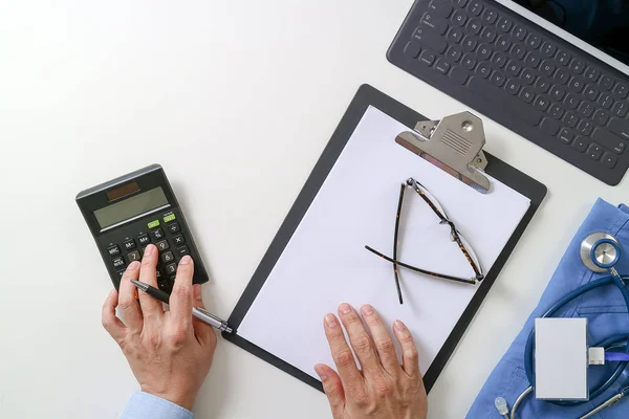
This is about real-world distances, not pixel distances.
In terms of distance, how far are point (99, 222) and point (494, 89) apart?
0.55m

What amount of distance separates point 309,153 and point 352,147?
0.06 meters

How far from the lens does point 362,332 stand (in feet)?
2.22

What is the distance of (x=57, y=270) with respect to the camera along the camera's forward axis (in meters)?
0.69

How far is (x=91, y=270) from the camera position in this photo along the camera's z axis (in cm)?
69

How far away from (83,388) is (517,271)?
62 cm

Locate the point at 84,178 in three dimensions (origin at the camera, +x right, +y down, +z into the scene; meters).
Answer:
(-0.31, -0.04, 0.69)

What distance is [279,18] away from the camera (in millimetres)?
690

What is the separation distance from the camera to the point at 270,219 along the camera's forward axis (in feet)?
2.27

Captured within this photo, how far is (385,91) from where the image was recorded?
2.29ft

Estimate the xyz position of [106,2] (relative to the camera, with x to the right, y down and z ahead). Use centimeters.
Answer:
(-28, -27, 68)

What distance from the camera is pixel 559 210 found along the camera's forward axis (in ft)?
2.35

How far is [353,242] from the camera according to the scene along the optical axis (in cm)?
68

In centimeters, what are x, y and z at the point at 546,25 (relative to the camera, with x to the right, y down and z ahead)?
(32, -25, 71)

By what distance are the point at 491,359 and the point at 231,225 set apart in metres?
0.41

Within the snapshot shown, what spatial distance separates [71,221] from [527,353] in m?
0.63

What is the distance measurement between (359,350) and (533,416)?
260 millimetres

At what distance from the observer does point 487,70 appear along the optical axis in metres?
0.69
